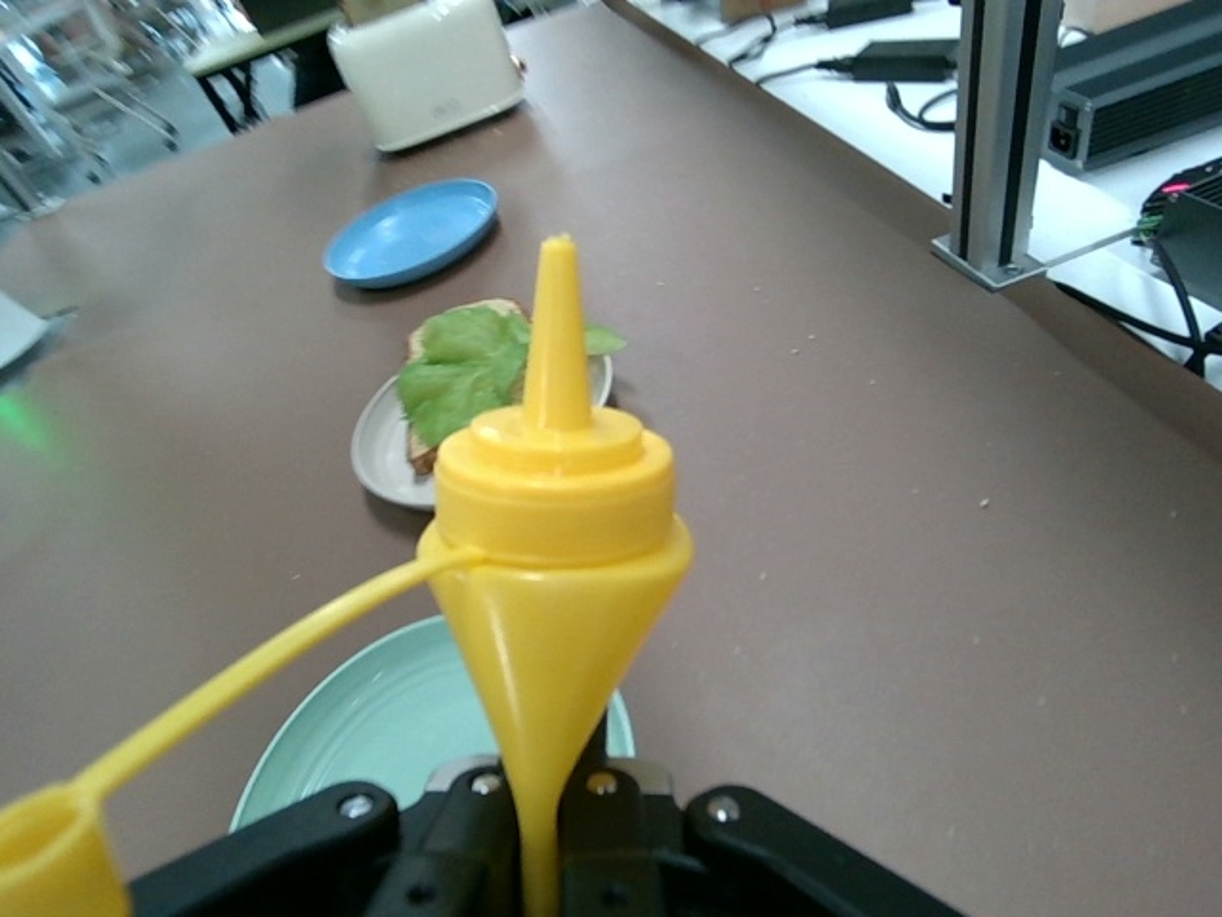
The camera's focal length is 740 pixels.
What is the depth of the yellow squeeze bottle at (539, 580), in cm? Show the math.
True span ≈ 4.0 cm
Endpoints: (443, 609), (688, 536)
Span in pixels = √((688 - 443)² + (609 - 536)²) = 256 px
Depth = focal length × true span / span in pixels = 740 × 4.0 / 256 = 11.6 cm
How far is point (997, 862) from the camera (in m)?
0.280
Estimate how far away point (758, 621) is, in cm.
38.1
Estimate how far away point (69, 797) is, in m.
0.073
